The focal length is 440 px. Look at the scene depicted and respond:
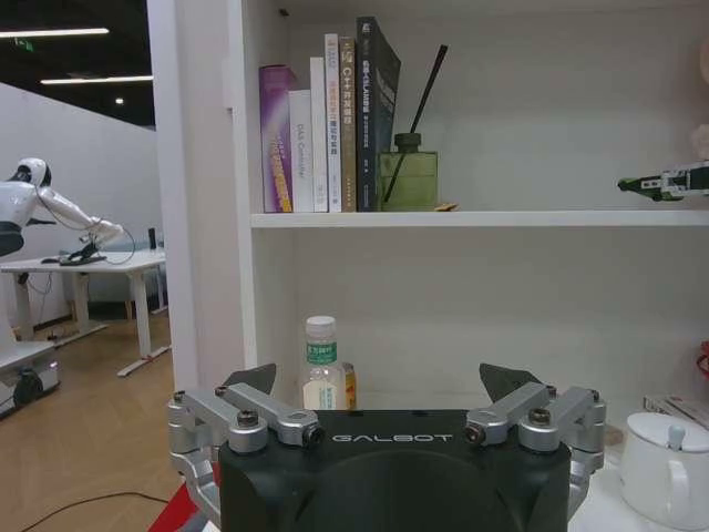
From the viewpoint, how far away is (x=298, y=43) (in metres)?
0.759

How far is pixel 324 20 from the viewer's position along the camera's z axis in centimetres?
73.7

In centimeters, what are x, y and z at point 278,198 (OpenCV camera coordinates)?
(-11.2, -10.6, 63.0)

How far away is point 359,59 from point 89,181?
4.675 meters

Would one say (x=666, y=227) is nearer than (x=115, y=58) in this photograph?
Yes

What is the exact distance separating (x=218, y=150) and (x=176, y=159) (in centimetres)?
8.2

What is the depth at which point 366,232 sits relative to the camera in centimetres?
79.9

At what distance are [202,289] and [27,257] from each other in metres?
3.639

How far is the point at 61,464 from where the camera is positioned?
6.288ft

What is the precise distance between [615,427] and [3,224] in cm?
298.0

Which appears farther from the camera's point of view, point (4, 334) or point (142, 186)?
point (142, 186)

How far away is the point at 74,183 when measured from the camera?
13.731 feet

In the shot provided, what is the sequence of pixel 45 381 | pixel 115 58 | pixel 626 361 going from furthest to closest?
pixel 115 58 → pixel 45 381 → pixel 626 361

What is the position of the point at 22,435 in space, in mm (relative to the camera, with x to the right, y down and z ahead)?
(-1676, 815, 2175)

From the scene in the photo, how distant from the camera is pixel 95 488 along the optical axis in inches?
69.29

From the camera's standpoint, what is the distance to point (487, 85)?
2.446ft

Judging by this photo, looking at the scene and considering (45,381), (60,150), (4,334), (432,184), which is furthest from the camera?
(60,150)

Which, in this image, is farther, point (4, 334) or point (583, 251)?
point (4, 334)

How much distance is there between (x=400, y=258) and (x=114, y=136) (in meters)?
5.005

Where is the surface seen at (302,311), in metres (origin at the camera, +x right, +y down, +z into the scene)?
(-0.102, 0.076, 0.838)

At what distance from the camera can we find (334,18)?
73.2cm

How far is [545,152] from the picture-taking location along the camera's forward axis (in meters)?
0.752

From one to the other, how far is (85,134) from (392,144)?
4692 millimetres
